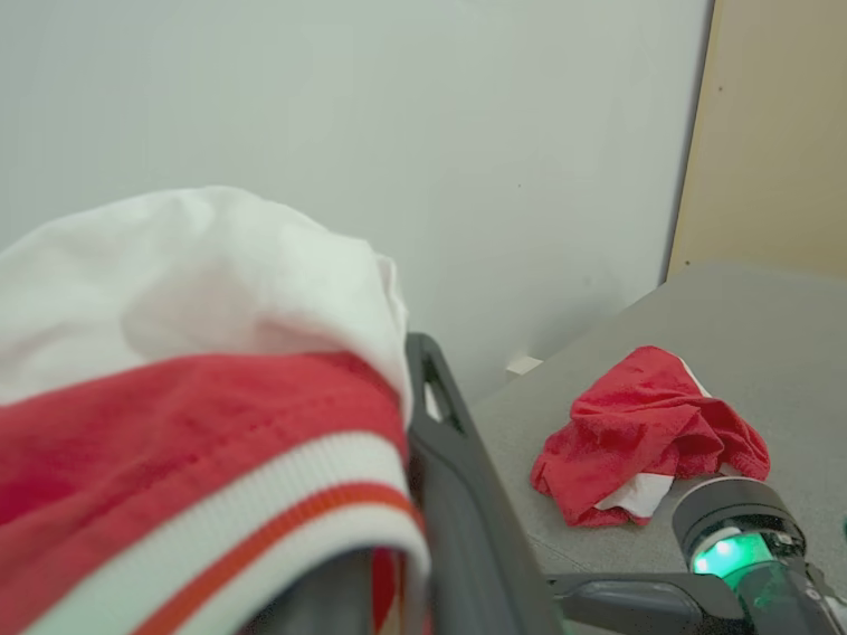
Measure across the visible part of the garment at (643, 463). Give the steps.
Actual size ≈ 17.4 cm
Edge pixels: (576, 526), (714, 398)
Size in pixels = √((714 - 576)² + (526 - 398)²) = 188 px
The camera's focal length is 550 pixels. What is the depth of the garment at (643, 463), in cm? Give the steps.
Distance from the camera = focal length · actual size / size in pixels = 550 · 17.4 / 188 = 50.9 cm
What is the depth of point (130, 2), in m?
0.498
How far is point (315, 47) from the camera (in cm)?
64.8
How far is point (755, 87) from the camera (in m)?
1.166
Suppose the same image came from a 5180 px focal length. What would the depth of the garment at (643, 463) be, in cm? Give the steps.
Distance from the camera = focal length · actual size / size in pixels = 5180 · 17.4 / 188 = 479.4 cm
